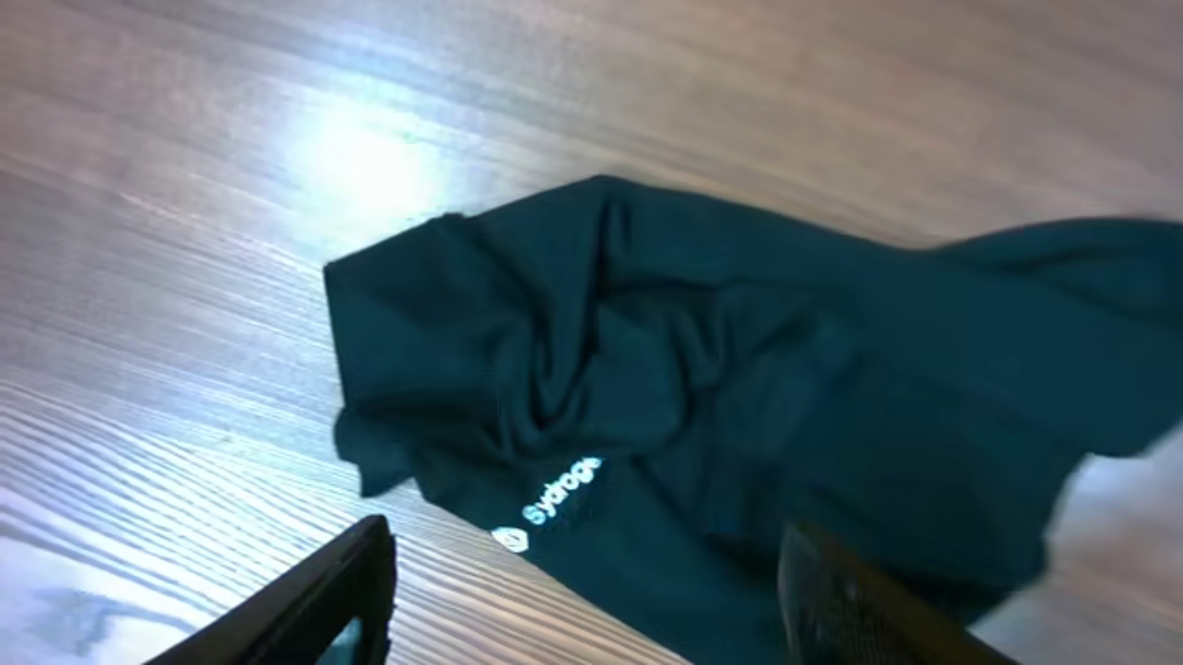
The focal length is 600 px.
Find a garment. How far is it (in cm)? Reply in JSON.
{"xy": [742, 386], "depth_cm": 34.3}
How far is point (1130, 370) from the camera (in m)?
0.346
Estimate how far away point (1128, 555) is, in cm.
35.8
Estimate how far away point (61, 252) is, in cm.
35.2
